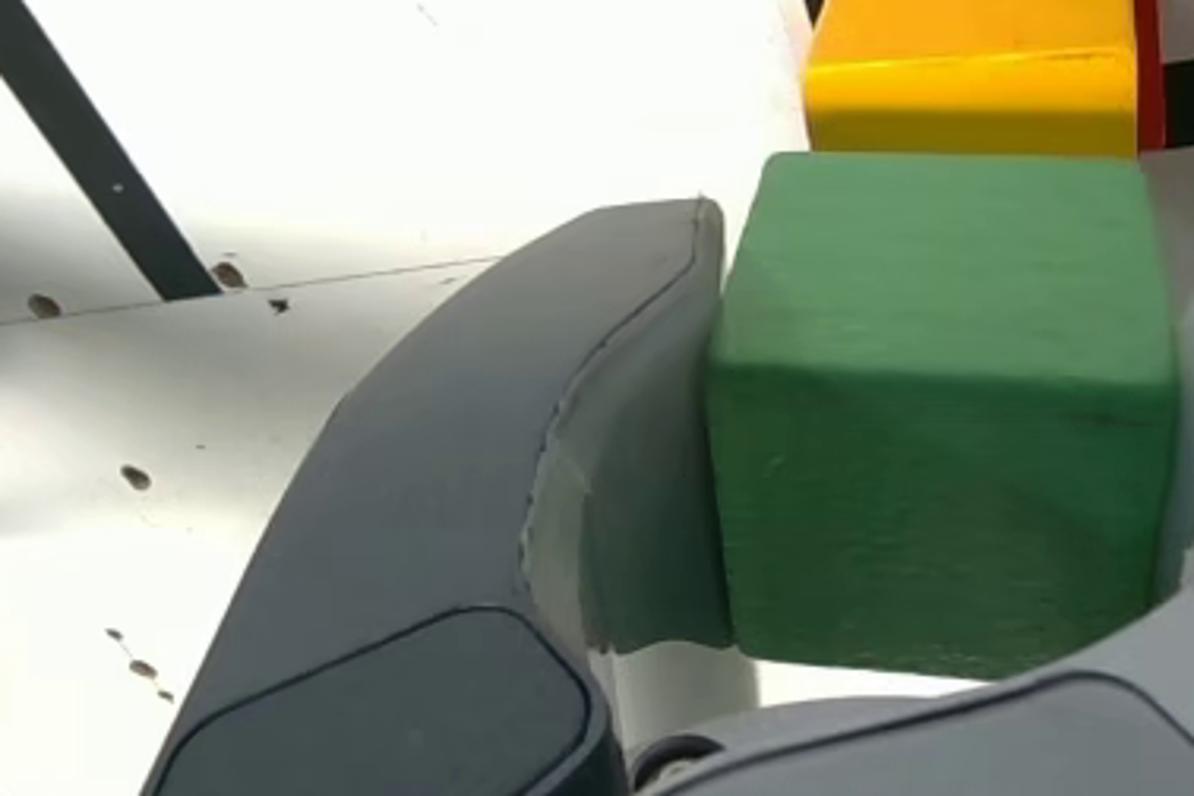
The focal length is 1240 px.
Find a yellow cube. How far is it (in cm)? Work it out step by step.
Location: (914, 71)
Edges: (816, 34), (1132, 34)
Size in pixels = 1132 − 816 = 316 px
Actual size ≈ 3.7 cm
Depth = focal length × actual size / size in pixels = 1240 × 3.7 / 316 = 14.5 cm
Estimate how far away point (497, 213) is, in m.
0.279
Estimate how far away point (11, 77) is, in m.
0.284
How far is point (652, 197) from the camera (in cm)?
26.8
